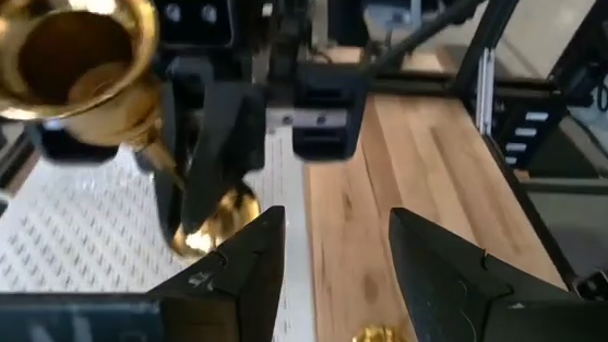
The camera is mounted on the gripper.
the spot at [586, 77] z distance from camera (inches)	28.5
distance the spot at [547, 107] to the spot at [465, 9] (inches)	12.7
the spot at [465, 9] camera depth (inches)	24.2
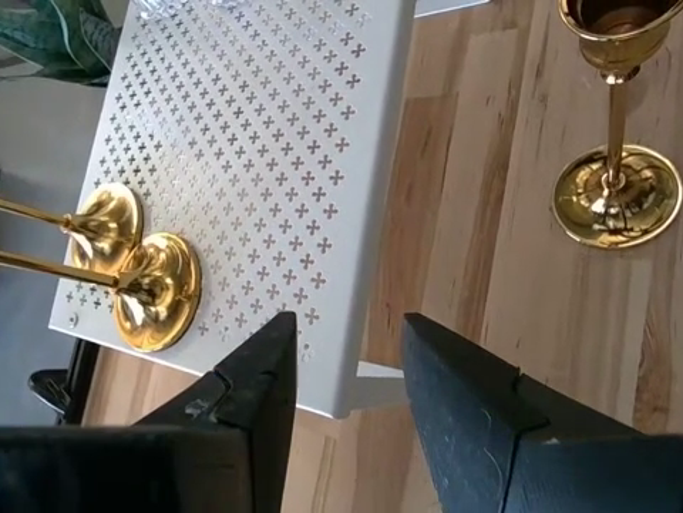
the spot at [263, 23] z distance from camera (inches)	10.6
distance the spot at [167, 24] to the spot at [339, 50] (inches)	6.2
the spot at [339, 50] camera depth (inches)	9.4
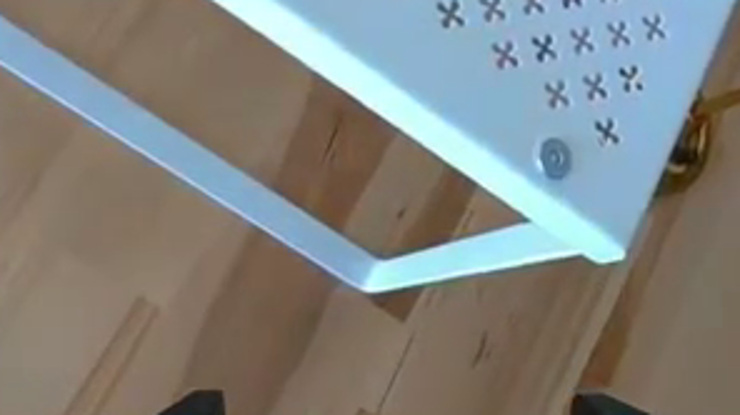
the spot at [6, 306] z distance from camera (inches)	11.5
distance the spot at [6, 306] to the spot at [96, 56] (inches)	4.1
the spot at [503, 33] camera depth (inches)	7.8
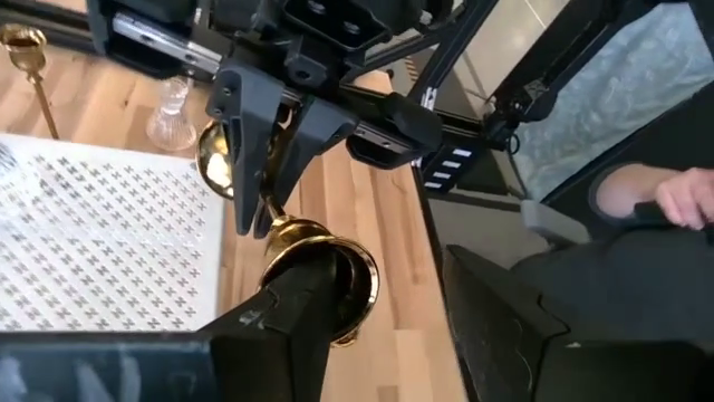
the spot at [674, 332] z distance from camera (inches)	21.5
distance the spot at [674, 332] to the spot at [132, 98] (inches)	36.0
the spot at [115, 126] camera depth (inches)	20.7
